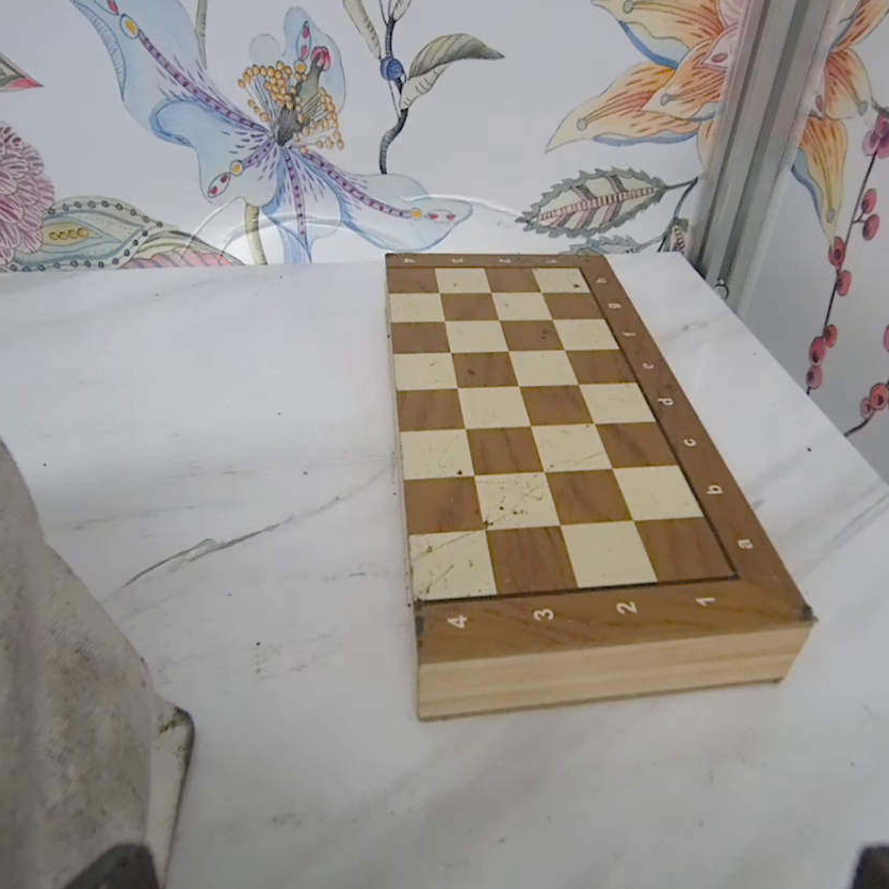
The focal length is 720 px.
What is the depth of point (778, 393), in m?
0.37
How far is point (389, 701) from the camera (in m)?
0.22
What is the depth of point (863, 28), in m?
0.40
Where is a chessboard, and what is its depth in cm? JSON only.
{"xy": [597, 571], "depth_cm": 22.6}
